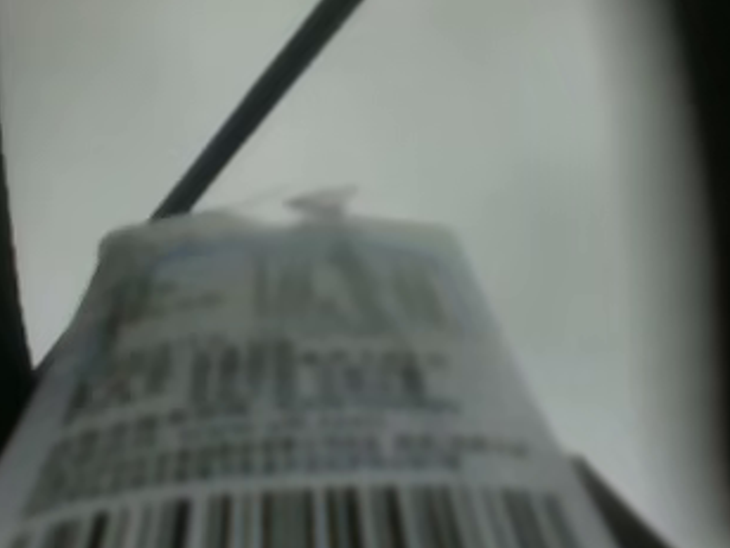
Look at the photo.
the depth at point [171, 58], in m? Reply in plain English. From the lens, point [171, 58] is about 0.456 m away.
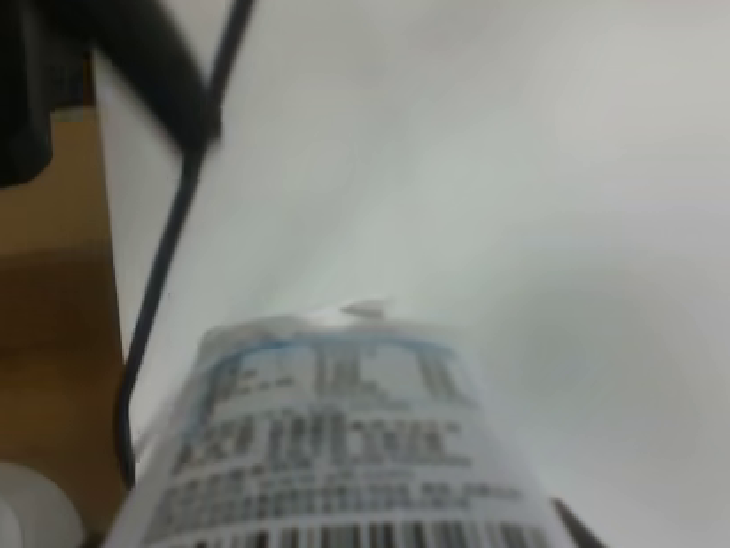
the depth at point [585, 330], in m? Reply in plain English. From the lens, point [585, 330] is about 0.413 m away.
